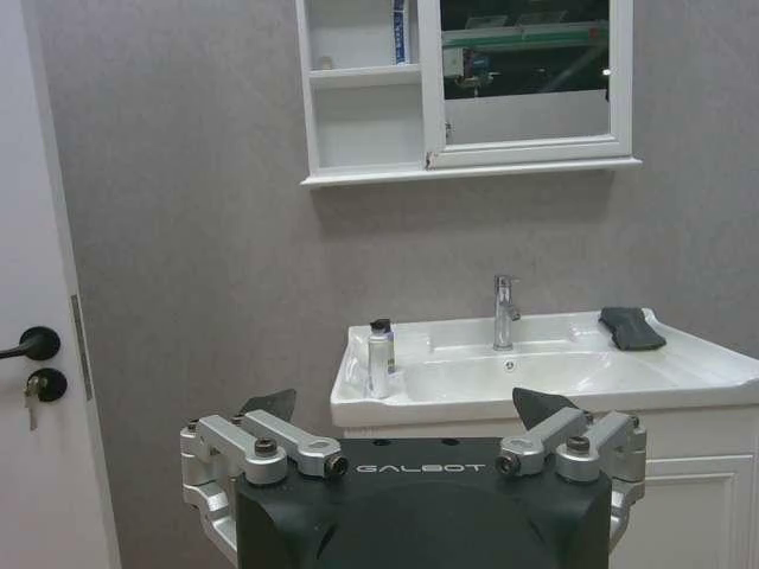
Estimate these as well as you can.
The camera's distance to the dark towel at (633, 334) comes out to 44 in.
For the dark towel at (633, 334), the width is 5 in.
